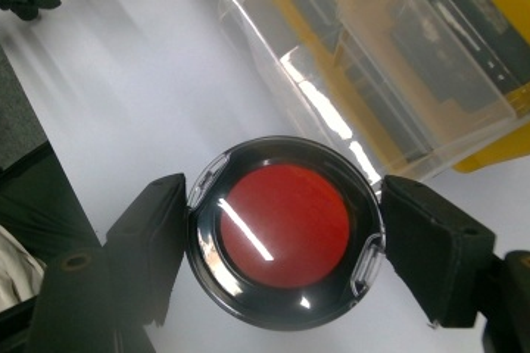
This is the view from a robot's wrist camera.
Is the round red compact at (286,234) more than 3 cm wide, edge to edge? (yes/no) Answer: Yes.
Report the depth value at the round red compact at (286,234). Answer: About 8.7 cm.
